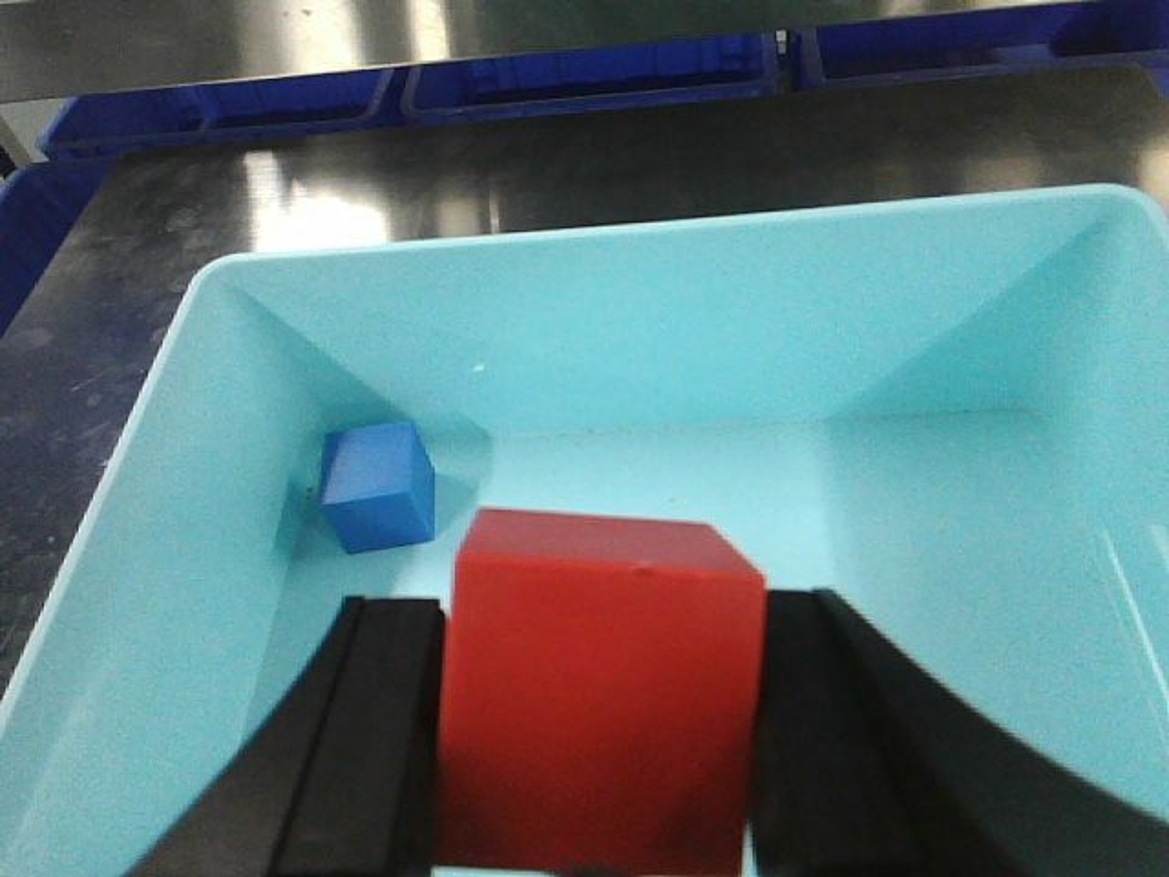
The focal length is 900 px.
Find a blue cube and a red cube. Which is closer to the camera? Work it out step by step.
Blue cube: at (375, 466), depth ≈ 32.9 cm
Red cube: at (607, 634), depth ≈ 9.5 cm
Depths: 9.5 < 32.9
Closer: red cube
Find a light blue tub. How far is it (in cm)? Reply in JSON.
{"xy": [906, 401], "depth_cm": 35.2}
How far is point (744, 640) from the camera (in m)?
0.095
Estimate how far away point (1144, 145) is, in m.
0.443
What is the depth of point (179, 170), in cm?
53.6
